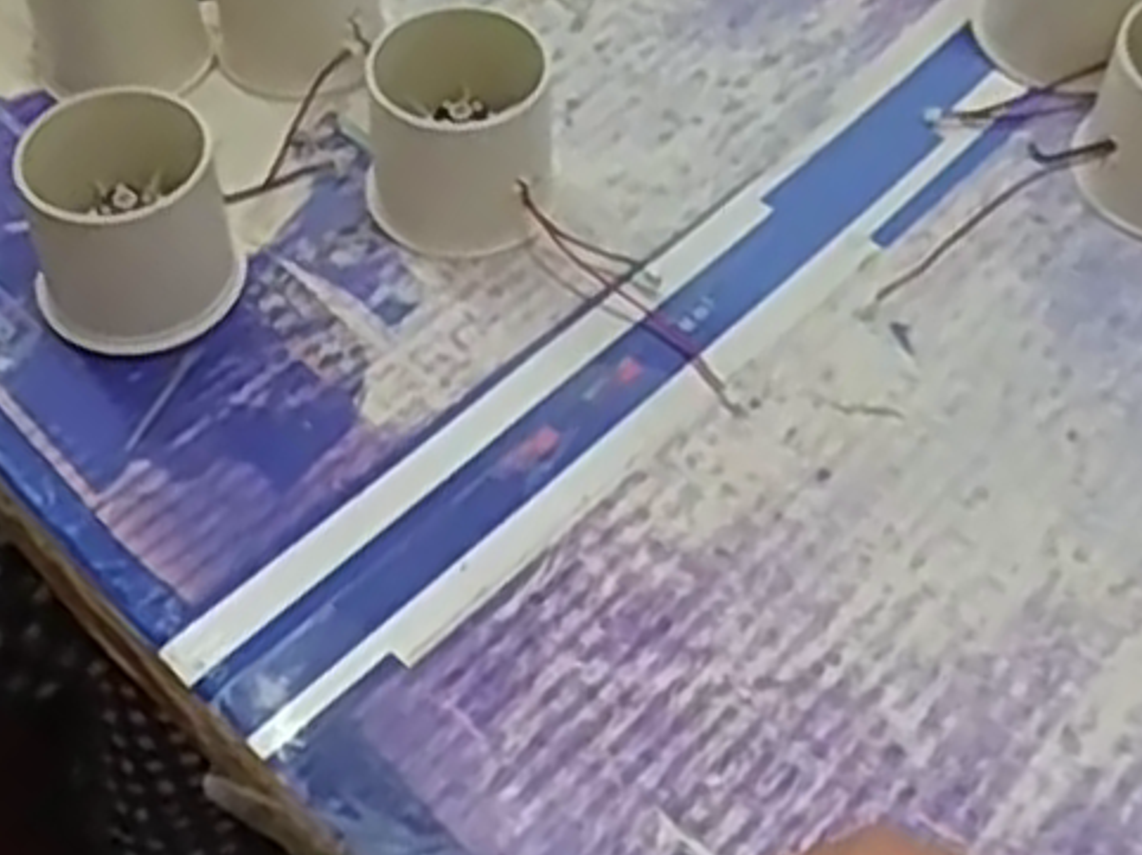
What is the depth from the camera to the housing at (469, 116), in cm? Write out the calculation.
Edge pixels: (459, 4), (457, 259)
True span across the view: about 7.2 cm
Apparent span = sqrt((459 - 457)^2 + (259 - 4)^2) = 255 px
Focal length: about 1590 px
Depth = focal length * true span / apparent span = 1590 * 7.2 / 255 = 44.9 cm
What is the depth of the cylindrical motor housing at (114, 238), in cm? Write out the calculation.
Edge pixels: (128, 87), (128, 357)
True span across the view: about 7.3 cm
Apparent span = 357 - 87 = 270 px
Depth = focal length * true span / apparent span = 1590 * 7.3 / 270 = 43.0 cm
